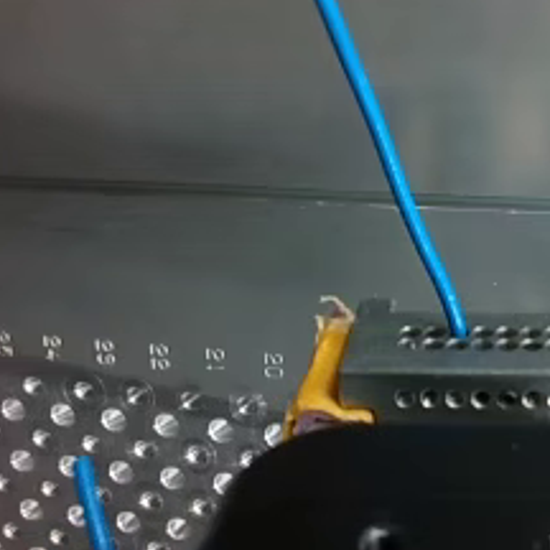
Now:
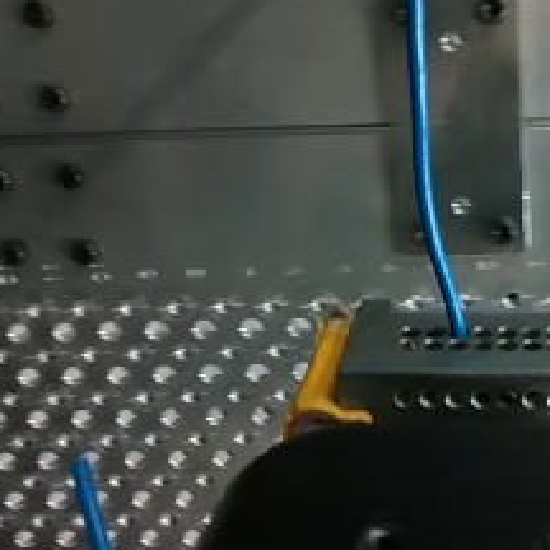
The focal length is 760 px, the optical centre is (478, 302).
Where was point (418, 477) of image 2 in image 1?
on the gripper
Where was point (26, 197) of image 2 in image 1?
out of view
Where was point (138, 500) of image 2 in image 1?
out of view
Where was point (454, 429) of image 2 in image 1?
on the gripper
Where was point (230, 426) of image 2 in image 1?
out of view
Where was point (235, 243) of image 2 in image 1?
out of view
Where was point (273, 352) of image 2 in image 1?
out of view
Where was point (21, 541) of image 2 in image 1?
out of view
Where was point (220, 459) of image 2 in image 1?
out of view
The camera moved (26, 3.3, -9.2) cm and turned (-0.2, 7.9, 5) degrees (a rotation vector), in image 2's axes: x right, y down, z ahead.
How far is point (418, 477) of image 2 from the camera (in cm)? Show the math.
Match in image 1: it moves with the camera, so can't triangulate
Depth by eye ≈ 8.1 cm
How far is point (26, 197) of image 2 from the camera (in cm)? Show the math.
Match in image 1: out of view, so can't triangulate
Depth by eye ≈ 30.9 cm
